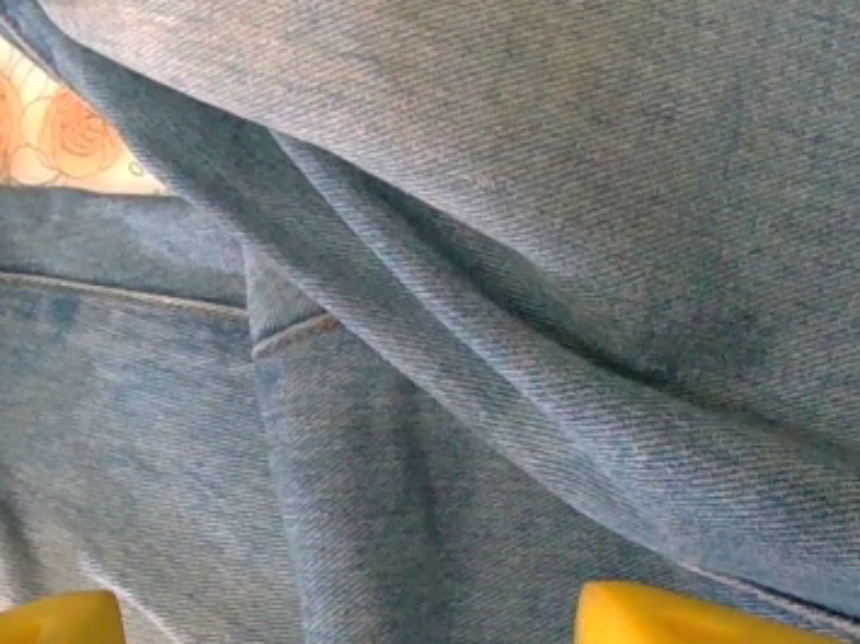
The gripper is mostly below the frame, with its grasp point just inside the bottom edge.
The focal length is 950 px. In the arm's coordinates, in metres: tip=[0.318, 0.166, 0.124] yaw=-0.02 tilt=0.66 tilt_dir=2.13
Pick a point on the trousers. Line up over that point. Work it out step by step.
Trousers: pixel (599, 177)
Spot straight below the gripper: (557, 495)
Offset right in the image ≈ 0.016 m
Offset up in the image ≈ 0.058 m
Image right, in the arm's axes = (cos(yaw), sin(yaw)) = (cos(-0.02), sin(-0.02)) = (1.000, -0.020)
Image up, in the arm's axes = (-sin(yaw), cos(yaw)) = (0.020, 1.000)
Move = offset right * image right + offset up * image up = 0.016 * (1.000, -0.020) + 0.058 * (0.020, 1.000) = (0.017, 0.058) m
Target = tip + move = (0.318, 0.166) + (0.017, 0.058) = (0.335, 0.224) m
Distance to move = sqrt(0.017^2 + 0.058^2) = 0.060 m
Lined up already (within 0.02 m)? 0.060 >= 0.02, so no
